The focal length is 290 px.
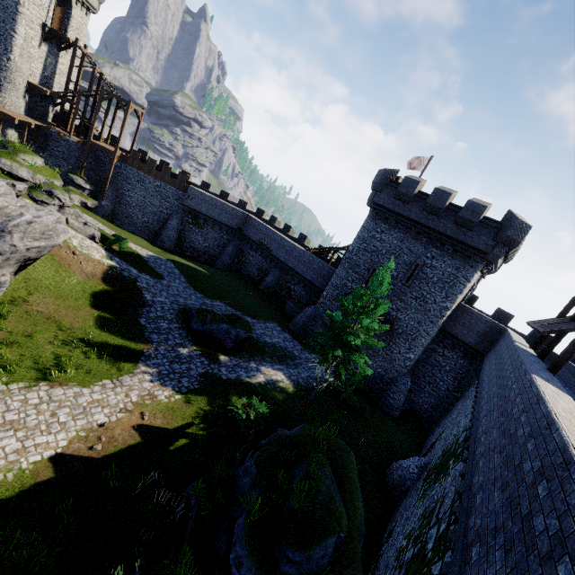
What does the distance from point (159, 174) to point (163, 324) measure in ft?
83.2

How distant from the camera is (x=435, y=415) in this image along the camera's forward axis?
24531 mm

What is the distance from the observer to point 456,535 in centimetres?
557

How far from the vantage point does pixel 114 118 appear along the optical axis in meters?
36.3

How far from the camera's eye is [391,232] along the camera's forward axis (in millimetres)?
24453

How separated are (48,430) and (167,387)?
5.02 metres

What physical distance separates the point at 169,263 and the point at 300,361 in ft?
53.3

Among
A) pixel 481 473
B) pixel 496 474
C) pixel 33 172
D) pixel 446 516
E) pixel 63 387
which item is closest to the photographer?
pixel 496 474

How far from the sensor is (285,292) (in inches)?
1382

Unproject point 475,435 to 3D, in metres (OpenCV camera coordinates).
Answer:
(5.81, 4.56, 8.87)

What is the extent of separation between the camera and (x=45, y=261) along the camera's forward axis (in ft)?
54.1

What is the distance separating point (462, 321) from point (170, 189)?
118 feet

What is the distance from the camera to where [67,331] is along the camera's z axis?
1494cm

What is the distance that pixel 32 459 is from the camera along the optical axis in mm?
9672

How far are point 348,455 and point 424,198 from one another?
1910cm

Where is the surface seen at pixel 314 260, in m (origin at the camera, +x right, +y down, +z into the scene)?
(2.98, -3.08, 32.31)

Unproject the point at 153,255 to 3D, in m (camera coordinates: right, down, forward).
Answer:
(-13.42, -3.19, 28.72)

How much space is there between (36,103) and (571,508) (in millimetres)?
49691

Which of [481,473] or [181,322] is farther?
[181,322]

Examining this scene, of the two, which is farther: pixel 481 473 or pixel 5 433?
pixel 5 433

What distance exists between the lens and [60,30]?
109 ft

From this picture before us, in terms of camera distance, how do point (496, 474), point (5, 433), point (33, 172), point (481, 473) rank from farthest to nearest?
point (33, 172) → point (5, 433) → point (481, 473) → point (496, 474)
